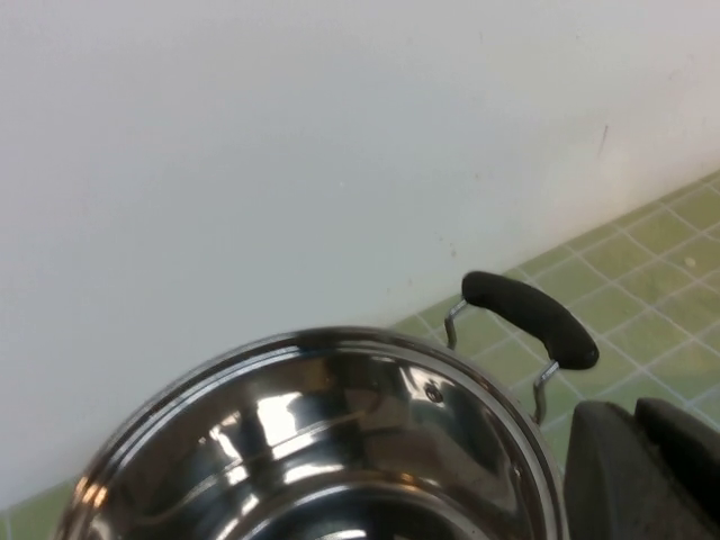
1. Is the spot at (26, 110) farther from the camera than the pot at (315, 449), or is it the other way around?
I'd go with the pot at (315, 449).
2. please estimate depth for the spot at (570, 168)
Maybe 504 millimetres.
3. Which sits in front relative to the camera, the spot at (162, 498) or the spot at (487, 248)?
The spot at (162, 498).
